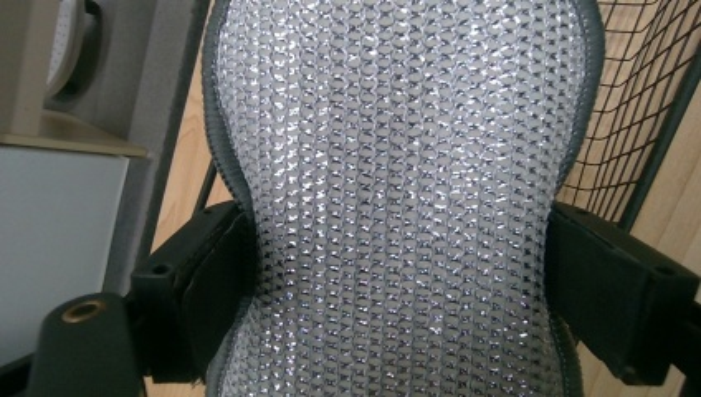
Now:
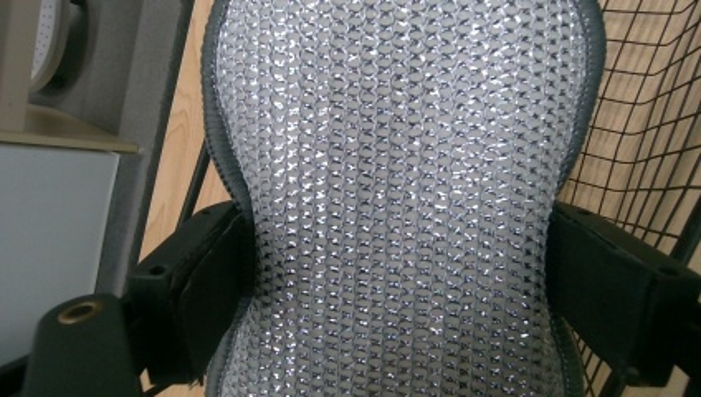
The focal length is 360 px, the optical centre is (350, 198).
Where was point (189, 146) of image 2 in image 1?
[199, 149]
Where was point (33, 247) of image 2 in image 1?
[44, 248]
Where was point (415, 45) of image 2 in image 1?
moved
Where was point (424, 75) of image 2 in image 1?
moved
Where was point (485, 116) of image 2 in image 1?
moved
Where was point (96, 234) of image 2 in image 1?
[104, 236]
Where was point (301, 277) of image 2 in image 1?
moved
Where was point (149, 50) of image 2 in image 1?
[160, 58]
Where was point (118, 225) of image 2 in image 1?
[125, 228]
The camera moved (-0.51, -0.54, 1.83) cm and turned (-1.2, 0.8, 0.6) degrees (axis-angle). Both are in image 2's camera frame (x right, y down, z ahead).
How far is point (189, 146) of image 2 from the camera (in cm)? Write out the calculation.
In image 1: (199, 149)
Lens distortion: small
Corrected for the turn = (199, 149) rotated by (1.2, -0.8, -0.6) degrees = (192, 143)
Shift in x = 192 - 189 = 3 px, too small to triangulate
Estimated depth: about 29.5 cm
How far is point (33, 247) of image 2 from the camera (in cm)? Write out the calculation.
In image 1: (44, 248)
Lens distortion: small
Corrected for the turn = (44, 248) rotated by (1.2, -0.8, -0.6) degrees = (37, 244)
Shift in x = 37 - 33 = 4 px, too small to triangulate
Estimated depth: about 111.4 cm
